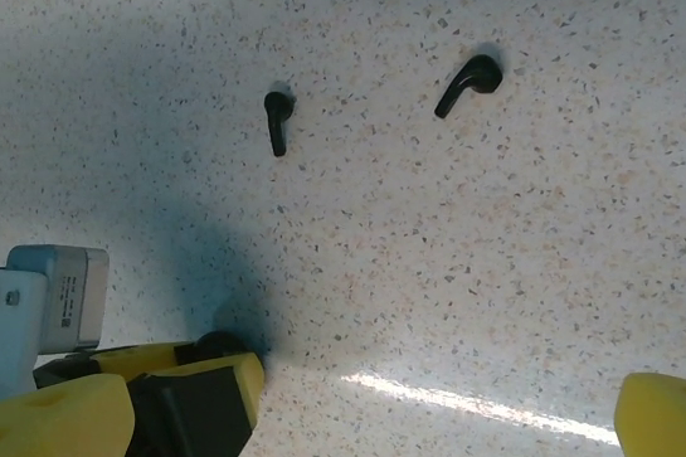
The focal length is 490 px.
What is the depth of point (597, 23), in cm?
18.7
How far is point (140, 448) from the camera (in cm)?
19.5
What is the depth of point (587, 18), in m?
0.189
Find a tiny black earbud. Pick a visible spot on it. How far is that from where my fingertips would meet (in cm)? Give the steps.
Where the fingertips would meet: at (371, 398), depth ~ 9.3 cm
Tiny black earbud: at (481, 74), depth ~ 19.9 cm
Ahead = object depth - fingertip depth = 19.9 - 9.3 = 10.6 cm
Right of the fingertips ~ 4.6 cm
Down from the fingertips ~ -9.1 cm
Total distance = sqrt(ahead**2 + right**2 + down**2) = sqrt(10.6**2 + 4.6**2 + (-9.1)**2) = 14.7 cm
